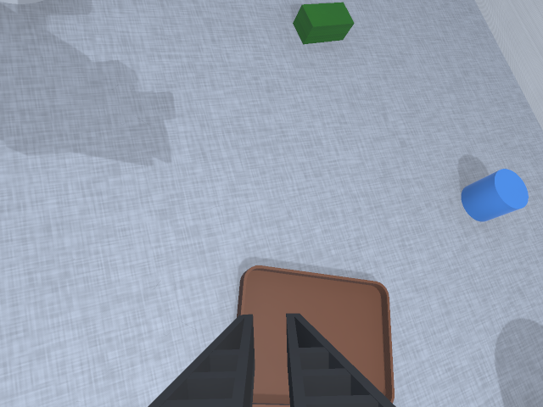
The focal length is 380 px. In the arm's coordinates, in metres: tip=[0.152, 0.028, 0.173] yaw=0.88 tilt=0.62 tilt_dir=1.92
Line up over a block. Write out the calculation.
Block: pixel (322, 22)
Going straight down, the gripper lands at: (189, 345)
Error right in the image: about 0.112 m
Error up in the image: about 0.293 m
Image right, in the arm's axes = (cos(yaw), sin(yaw)) = (cos(0.88), sin(0.88)) = (0.637, 0.771)
Image up, in the arm's axes = (-sin(yaw), cos(yaw)) = (-0.771, 0.637)
Move = error right * image right + error up * image up = 0.112 * (0.637, 0.771) + 0.293 * (-0.771, 0.637) = (-0.155, 0.273) m
Goal = tip + move = (0.152, 0.028) + (-0.155, 0.273) = (-0.003, 0.301) m
Distance to move = sqrt((-0.155)^2 + 0.273^2) = 0.314 m
Lined up before the move (within 0.02 m)? 0.314 >= 0.02, so no
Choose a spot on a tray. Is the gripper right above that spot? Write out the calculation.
Tray: pixel (327, 309)
Going straight down, the gripper lands at: (189, 345)
Error right in the image: about 0.104 m
Error up in the image: about 0.024 m
Image right, in the arm's axes = (cos(yaw), sin(yaw)) = (cos(0.88), sin(0.88)) = (0.637, 0.771)
Image up, in the arm's axes = (-sin(yaw), cos(yaw)) = (-0.771, 0.637)
Move = error right * image right + error up * image up = 0.104 * (0.637, 0.771) + 0.024 * (-0.771, 0.637) = (0.048, 0.095) m
Goal = tip + move = (0.152, 0.028) + (0.048, 0.095) = (0.200, 0.123) m
Distance to move = sqrt(0.048^2 + 0.095^2) = 0.106 m
Lined up (within 0.02 m)? 0.106 >= 0.02, so no
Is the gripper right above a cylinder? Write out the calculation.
Cylinder: pixel (495, 195)
Going straight down, the gripper lands at: (189, 345)
Error right in the image: about 0.268 m
Error up in the image: about 0.123 m
Image right, in the arm's axes = (cos(yaw), sin(yaw)) = (cos(0.88), sin(0.88)) = (0.637, 0.771)
Image up, in the arm's axes = (-sin(yaw), cos(yaw)) = (-0.771, 0.637)
Move = error right * image right + error up * image up = 0.268 * (0.637, 0.771) + 0.123 * (-0.771, 0.637) = (0.076, 0.285) m
Goal = tip + move = (0.152, 0.028) + (0.076, 0.285) = (0.228, 0.313) m
Distance to move = sqrt(0.076^2 + 0.285^2) = 0.295 m
Lined up (within 0.02 m)? 0.295 >= 0.02, so no
